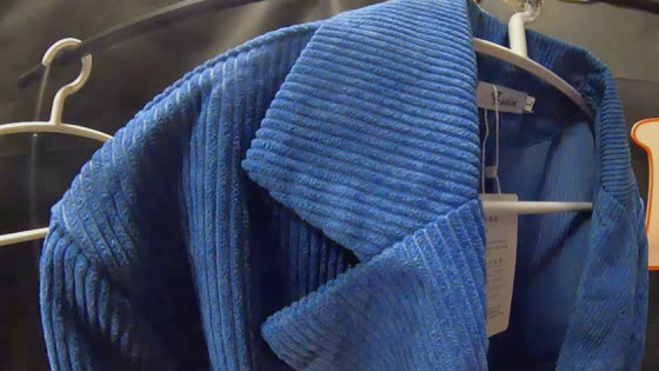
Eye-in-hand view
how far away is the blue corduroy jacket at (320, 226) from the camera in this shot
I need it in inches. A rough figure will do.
About 4 inches
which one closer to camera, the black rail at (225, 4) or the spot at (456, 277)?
The spot at (456, 277)
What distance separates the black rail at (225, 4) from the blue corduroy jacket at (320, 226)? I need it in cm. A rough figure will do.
About 21 centimeters
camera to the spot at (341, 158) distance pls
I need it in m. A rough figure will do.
About 0.10 meters
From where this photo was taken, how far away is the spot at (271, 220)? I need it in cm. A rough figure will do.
About 11 centimeters
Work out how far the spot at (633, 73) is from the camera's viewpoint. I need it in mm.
About 455 millimeters
